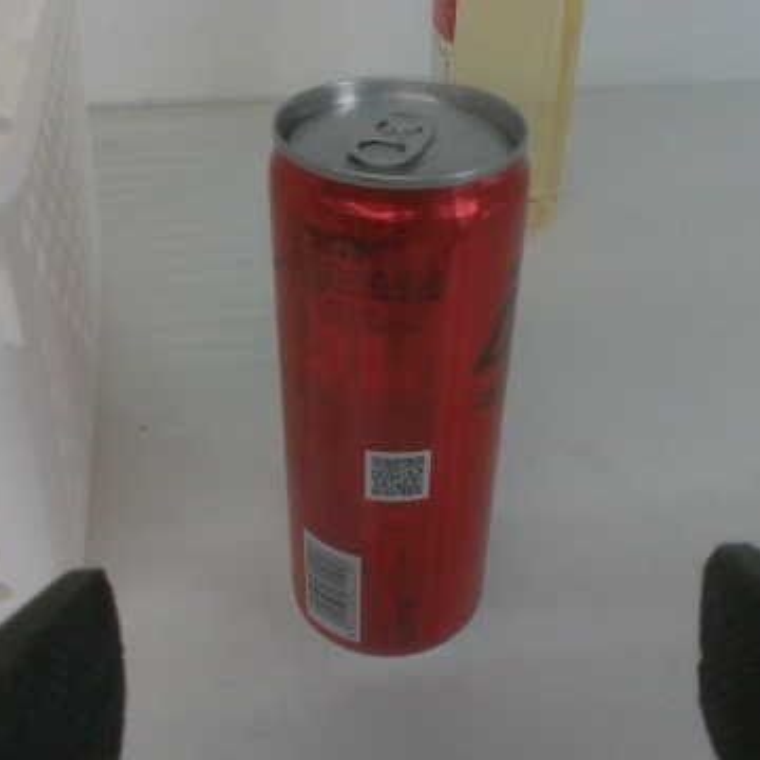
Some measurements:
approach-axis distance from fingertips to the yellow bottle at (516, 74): 34.0 cm
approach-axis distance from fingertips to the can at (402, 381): 8.7 cm
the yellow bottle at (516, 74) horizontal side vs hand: right
